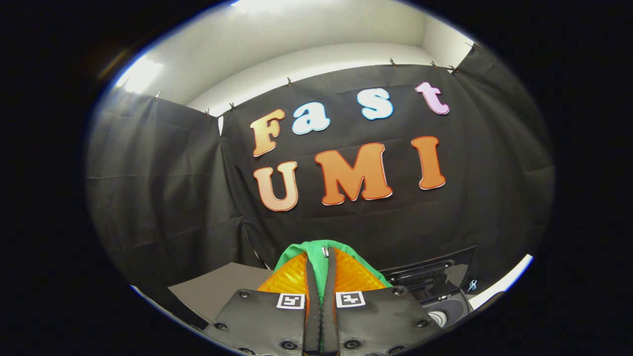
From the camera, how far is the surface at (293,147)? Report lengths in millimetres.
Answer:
1010 millimetres
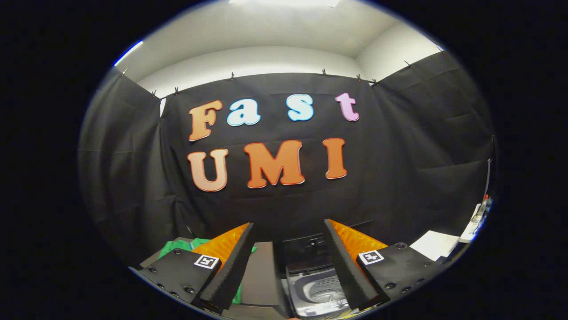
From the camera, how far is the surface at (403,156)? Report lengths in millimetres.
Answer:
1001 millimetres
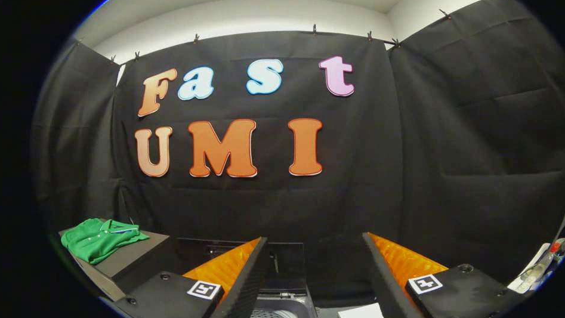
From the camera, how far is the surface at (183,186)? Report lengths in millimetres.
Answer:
1046 millimetres
